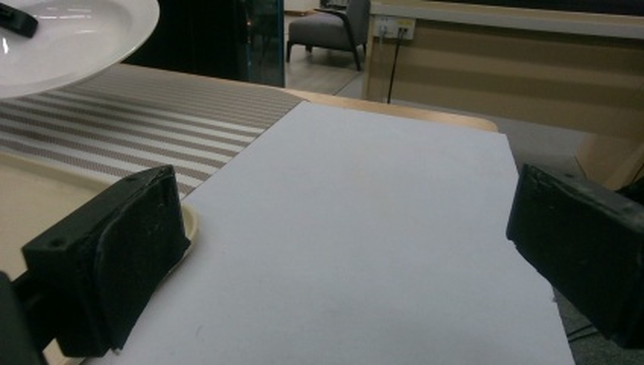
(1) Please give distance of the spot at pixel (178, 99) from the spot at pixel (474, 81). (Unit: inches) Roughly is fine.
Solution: 52in
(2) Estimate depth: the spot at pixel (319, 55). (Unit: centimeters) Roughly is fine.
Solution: 389cm
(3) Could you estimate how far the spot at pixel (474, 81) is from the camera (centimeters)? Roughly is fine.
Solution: 140cm
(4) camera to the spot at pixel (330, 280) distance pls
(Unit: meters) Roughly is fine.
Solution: 0.20m
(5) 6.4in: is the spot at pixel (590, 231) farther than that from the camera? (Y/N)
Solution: N
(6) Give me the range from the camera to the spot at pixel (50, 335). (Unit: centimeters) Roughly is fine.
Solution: 6cm
